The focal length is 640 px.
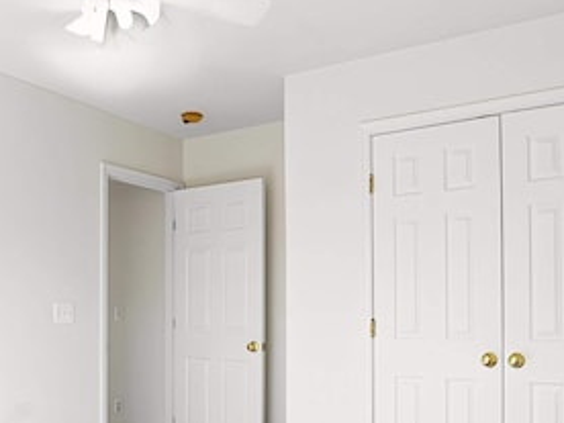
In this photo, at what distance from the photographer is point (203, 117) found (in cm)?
456

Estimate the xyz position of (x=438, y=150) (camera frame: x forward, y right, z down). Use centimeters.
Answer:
(347, 76, -29)

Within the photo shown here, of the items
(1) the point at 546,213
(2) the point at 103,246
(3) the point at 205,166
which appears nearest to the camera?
(1) the point at 546,213

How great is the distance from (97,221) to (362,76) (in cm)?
187

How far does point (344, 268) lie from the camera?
3.59 m

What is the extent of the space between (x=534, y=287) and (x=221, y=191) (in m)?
2.27

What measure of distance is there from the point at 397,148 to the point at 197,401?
236 cm

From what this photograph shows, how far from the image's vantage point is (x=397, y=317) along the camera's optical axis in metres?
3.44

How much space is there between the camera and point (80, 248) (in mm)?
3993

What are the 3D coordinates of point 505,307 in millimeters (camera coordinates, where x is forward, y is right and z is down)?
(3228, 1039, 471)

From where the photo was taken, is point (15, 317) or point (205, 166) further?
point (205, 166)

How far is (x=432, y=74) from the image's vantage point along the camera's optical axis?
3513mm

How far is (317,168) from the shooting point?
12.2ft

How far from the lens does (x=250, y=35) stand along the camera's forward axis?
3282mm

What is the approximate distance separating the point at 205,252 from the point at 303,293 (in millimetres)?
1257

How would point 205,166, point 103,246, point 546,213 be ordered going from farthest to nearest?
point 205,166 → point 103,246 → point 546,213

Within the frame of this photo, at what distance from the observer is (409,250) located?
136 inches

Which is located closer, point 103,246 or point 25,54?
point 25,54

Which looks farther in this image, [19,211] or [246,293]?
[246,293]

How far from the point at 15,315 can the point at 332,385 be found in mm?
1842

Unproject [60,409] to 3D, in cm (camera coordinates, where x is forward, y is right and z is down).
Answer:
(369, -136, 122)

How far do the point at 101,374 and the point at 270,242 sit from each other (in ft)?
5.07

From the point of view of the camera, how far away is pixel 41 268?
3.69 metres
